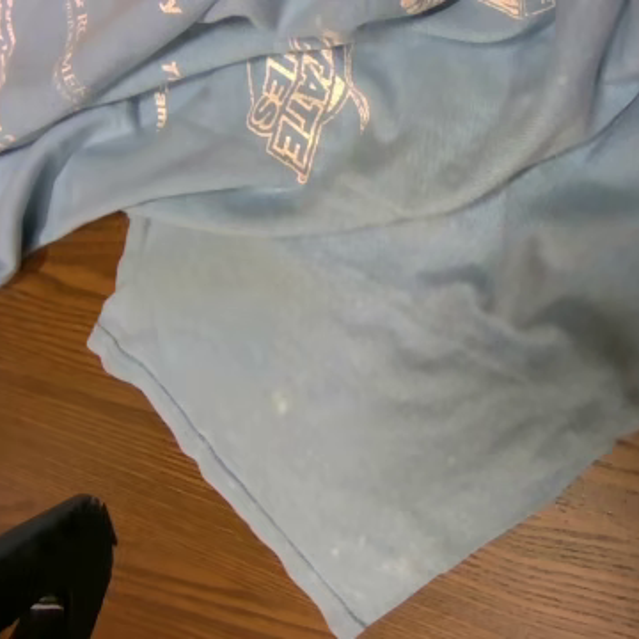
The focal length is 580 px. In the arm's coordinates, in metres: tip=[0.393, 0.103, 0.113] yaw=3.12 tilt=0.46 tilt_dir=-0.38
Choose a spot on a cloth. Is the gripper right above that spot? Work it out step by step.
Cloth: pixel (474, 201)
Where the gripper would land: (526, 333)
Offset right in the picture: about -0.021 m
Offset up in the picture: about 0.045 m
Picture right, in the arm's axes = (cos(yaw), sin(yaw)) = (cos(3.12), sin(3.12)) = (-1.000, 0.022)
Picture up, in the arm's axes = (-sin(yaw), cos(yaw)) = (-0.022, -1.000)
Move = offset right * picture right + offset up * picture up = -0.021 * (-1.000, 0.022) + 0.045 * (-0.022, -1.000) = (0.020, -0.045) m
Goal = tip + move = (0.393, 0.103) + (0.020, -0.045) = (0.413, 0.058) m
Length of the move = sqrt(0.020^2 + (-0.045)^2) = 0.049 m
Lined up (within 0.02 m)? 0.049 >= 0.02, so no
